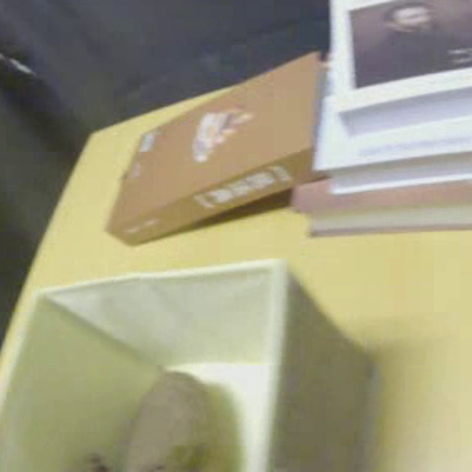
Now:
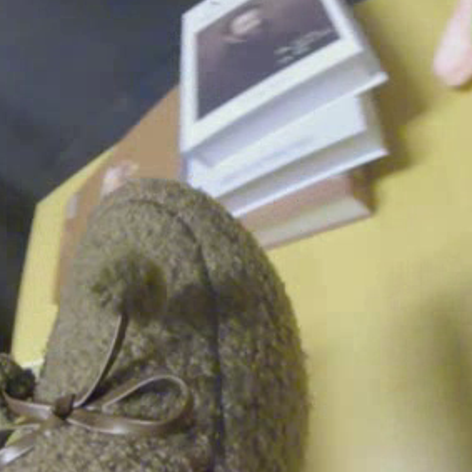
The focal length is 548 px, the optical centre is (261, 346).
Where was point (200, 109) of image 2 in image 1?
[357, 80]
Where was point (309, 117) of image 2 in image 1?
[468, 119]
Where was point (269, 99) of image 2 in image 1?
[438, 91]
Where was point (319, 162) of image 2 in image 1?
[463, 163]
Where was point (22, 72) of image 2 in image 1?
[130, 0]
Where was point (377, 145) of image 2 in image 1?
out of view
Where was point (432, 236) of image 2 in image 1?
out of view
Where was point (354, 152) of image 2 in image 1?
out of view
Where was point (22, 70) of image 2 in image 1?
out of view
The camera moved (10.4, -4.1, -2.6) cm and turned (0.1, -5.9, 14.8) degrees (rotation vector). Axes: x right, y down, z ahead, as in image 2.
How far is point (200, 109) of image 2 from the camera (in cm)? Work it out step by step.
In image 1: (357, 80)
Lens distortion: too large to triangulate
Depth ~ 41.9 cm
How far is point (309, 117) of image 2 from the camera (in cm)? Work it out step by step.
In image 1: (468, 119)
Lens distortion: too large to triangulate
Depth ~ 38.6 cm
